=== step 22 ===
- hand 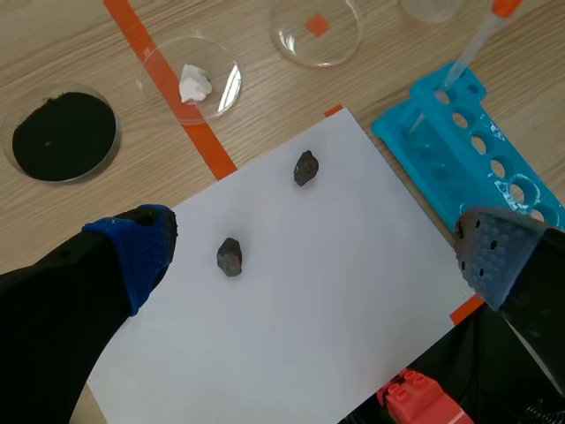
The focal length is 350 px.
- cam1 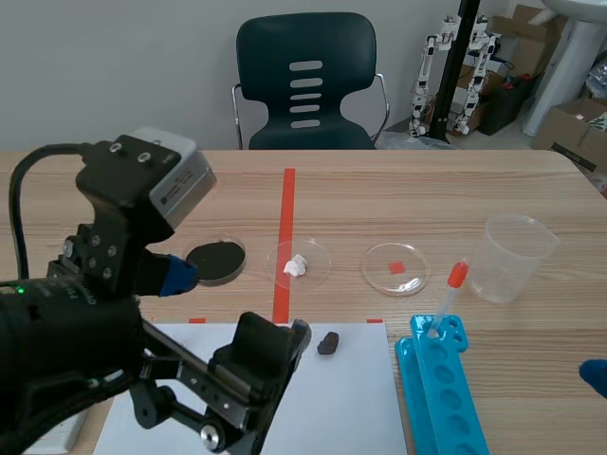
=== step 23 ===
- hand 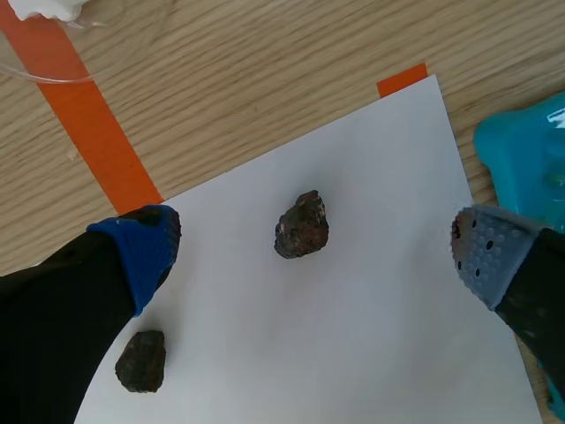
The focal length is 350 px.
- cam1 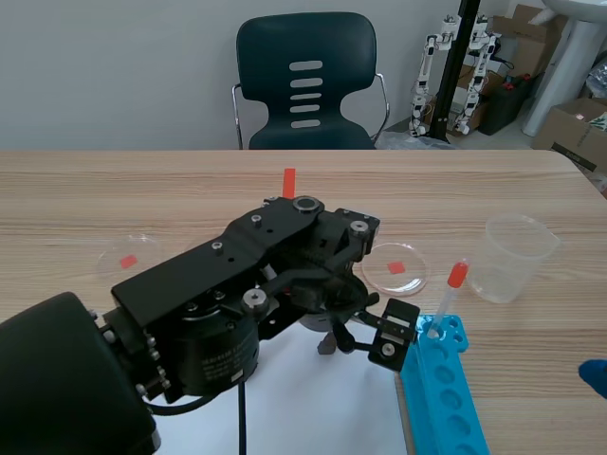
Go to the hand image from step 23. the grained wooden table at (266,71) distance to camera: 13 centimeters
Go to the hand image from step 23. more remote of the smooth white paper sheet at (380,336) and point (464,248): the smooth white paper sheet at (380,336)
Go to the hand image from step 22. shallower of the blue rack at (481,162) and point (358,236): the blue rack at (481,162)
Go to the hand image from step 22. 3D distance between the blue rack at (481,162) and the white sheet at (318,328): 17 centimeters
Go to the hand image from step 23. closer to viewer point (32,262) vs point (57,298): point (57,298)
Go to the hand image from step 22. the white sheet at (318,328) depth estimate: 27 centimeters
